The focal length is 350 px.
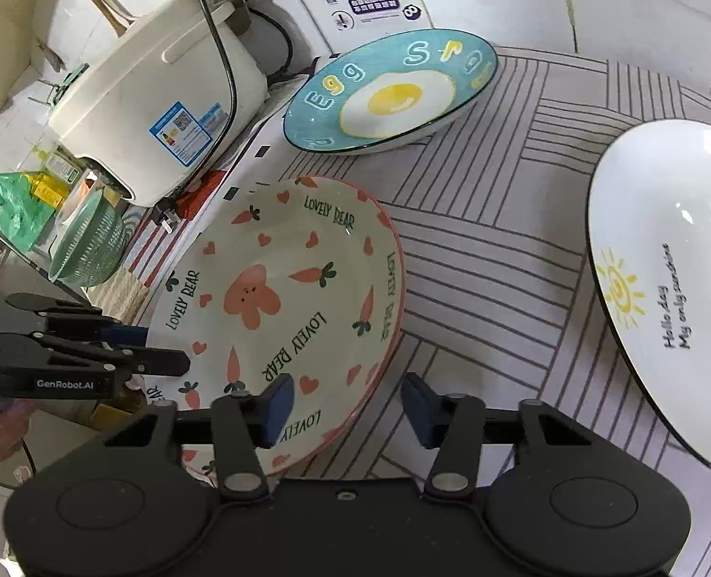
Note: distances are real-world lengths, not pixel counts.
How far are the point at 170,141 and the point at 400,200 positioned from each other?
26.9 centimetres

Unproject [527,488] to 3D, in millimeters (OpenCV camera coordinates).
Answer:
(32, 36, 50)

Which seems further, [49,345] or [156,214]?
[156,214]

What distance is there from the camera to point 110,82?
0.785 feet

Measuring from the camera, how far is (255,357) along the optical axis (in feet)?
0.688

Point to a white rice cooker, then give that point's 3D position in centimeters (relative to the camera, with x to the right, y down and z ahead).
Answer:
[163, 99], at (-20.1, -20.3, 29.0)

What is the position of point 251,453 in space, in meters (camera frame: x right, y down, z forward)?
(-0.022, 0.034, 0.065)

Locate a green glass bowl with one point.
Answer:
(88, 240)

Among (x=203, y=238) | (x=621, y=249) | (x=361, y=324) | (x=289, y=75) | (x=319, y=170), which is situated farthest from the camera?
(x=289, y=75)

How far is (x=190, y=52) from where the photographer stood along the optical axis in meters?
0.284

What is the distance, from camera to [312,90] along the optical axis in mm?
321

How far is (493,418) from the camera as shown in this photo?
0.085 metres

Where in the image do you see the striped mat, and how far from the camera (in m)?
[492,259], 0.180 m

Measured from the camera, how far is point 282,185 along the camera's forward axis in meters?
0.240

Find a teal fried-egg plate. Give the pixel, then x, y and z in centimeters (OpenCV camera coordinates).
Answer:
[393, 90], at (3.7, -18.9, 29.3)

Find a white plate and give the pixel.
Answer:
(666, 268)

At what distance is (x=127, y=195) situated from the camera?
357 millimetres

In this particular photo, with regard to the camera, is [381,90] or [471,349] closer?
[471,349]

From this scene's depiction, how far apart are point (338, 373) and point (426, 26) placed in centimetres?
36.5

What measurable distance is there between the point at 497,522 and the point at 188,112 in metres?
0.415

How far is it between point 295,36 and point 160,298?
39.1 cm

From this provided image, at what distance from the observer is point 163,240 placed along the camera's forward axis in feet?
1.175
